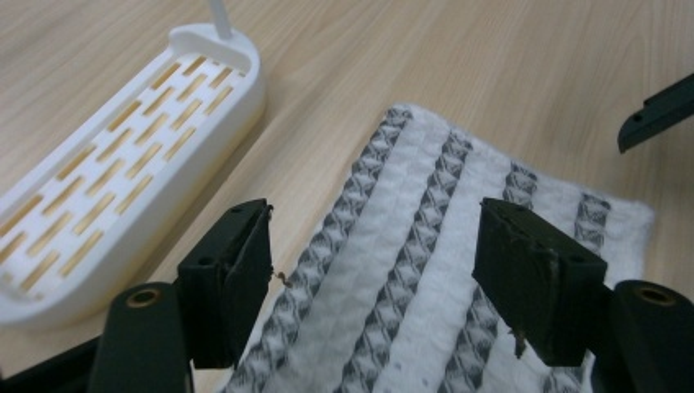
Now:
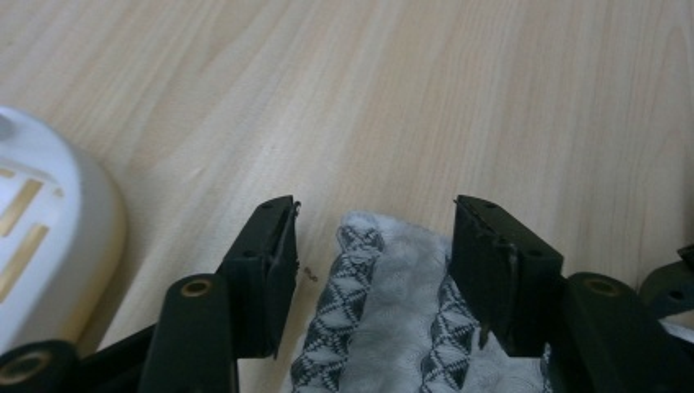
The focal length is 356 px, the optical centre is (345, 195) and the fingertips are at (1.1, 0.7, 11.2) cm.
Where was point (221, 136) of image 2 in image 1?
[323, 66]
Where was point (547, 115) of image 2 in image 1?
[531, 76]
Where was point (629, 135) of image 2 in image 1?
[591, 93]
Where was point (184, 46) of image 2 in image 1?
[306, 22]
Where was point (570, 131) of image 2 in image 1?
[547, 87]
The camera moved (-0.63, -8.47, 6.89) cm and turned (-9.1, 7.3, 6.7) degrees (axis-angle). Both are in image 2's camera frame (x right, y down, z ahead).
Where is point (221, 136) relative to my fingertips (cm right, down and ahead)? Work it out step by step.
Same point in image 1: (323, 66)
Lens distortion: small
Corrected for the turn = (323, 66) rotated by (9.1, -7.3, -6.7) degrees = (253, 1)
Shift in y = 1 - 136 = -135 px
Pixels from centre = 1 - 195 = -194 px
Depth = (focal length * move down - pixels from centre * move ahead) / shift = (356 * (-8.47) - (-194) * 6.89) / (-135) = (-3015.32 - (-1336.66)) / (-135) = -1678.66 / (-135) = 12.4 cm
Right of the camera = (x - centre x) * depth / focal length = (221 - 345) * 12.4 / 356 = -4.3 cm
Down from the camera = (y - centre y) * depth / focal length = (136 - 195) * 12.4 / 356 = -2.1 cm
Offset = (right, down, depth) - fingertips = (-4.3, -2.1, 12.4) - (1.1, 0.7, 11.2) = (-5.4, -2.8, 1.2) cm
Is that point where the fingertips would close? no
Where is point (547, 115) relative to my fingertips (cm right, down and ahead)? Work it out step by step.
Same point in image 1: (531, 76)
Lens distortion: small
Corrected for the turn = (531, 76) rotated by (9.1, -7.3, -6.7) degrees = (469, -1)
Shift in y = -1 - 115 = -116 px
Pixels from centre = -1 - 195 = -196 px
Depth = (focal length * move down - pixels from centre * move ahead) / shift = (356 * (-8.47) - (-196) * 6.89) / (-116) = (-3015.32 - (-1350.44)) / (-116) = -1664.88 / (-116) = 14.4 cm
Right of the camera = (x - centre x) * depth / focal length = (547 - 345) * 14.4 / 356 = 8.2 cm
Down from the camera = (y - centre y) * depth / focal length = (115 - 195) * 14.4 / 356 = -3.2 cm
Offset = (right, down, depth) - fingertips = (8.2, -3.2, 14.4) - (1.1, 0.7, 11.2) = (7.1, -3.9, 3.2) cm
Is that point where the fingertips would close? no
